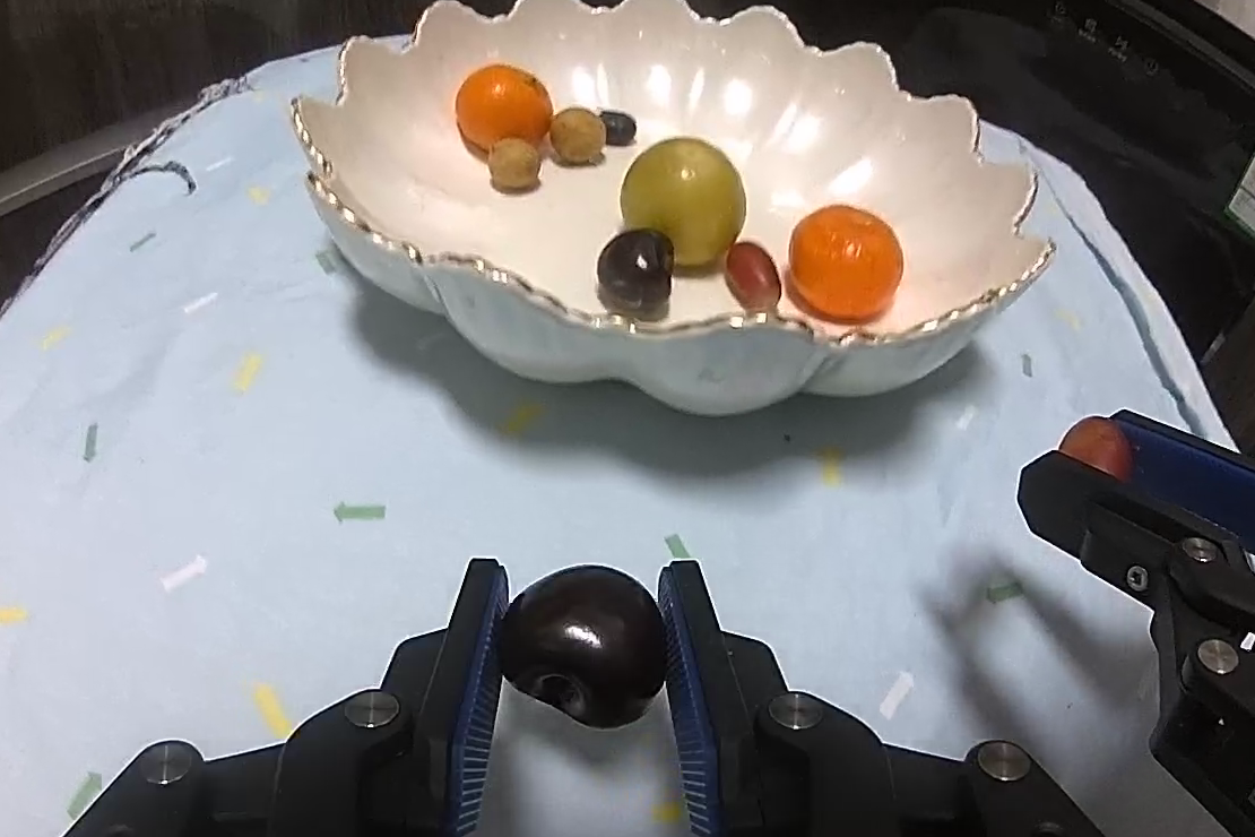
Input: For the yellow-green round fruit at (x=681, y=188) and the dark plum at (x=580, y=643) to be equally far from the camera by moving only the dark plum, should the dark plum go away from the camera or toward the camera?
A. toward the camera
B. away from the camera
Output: B.
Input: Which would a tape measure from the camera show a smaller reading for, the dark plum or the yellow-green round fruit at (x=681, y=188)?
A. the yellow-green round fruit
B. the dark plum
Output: B.
